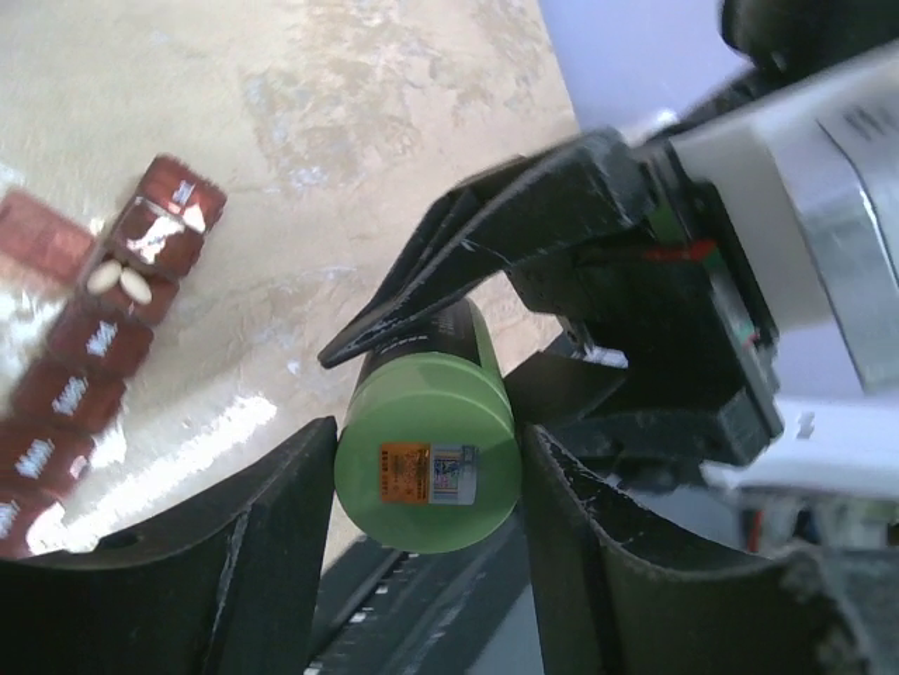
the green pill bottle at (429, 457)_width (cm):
4.6
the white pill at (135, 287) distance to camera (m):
0.278
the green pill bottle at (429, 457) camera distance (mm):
139
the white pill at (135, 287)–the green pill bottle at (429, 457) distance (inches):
8.6
